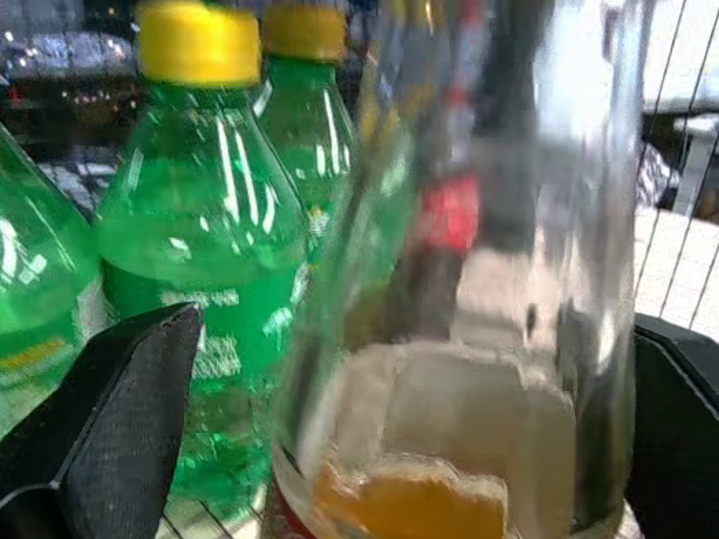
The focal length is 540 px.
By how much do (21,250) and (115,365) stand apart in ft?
0.25

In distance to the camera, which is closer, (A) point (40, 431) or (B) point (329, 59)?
(A) point (40, 431)

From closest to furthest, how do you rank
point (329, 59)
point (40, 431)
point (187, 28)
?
point (40, 431) < point (187, 28) < point (329, 59)

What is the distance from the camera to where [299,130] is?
21.3 cm

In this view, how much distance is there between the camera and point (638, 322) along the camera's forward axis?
0.264 ft

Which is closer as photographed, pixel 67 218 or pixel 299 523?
pixel 299 523

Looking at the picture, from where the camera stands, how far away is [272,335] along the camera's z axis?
160mm

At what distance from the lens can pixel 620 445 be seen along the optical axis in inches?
2.87

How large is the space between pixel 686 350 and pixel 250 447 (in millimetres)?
144

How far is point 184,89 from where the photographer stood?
142 mm

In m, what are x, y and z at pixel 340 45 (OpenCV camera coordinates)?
(-0.007, -0.087, 0.212)

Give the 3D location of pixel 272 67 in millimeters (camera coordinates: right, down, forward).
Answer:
(-32, -76, 205)

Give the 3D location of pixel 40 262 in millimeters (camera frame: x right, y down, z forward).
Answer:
(-76, -2, 127)

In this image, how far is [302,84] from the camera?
209mm

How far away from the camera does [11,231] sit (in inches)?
4.84

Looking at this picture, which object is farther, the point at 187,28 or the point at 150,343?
the point at 187,28

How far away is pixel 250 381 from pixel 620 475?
113 millimetres

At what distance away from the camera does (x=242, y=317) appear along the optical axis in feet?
0.49

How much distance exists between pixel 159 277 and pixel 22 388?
0.04 metres

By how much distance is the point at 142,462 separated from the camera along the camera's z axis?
72 mm

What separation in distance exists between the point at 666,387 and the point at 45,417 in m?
0.08

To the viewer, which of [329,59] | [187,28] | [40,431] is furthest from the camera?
[329,59]
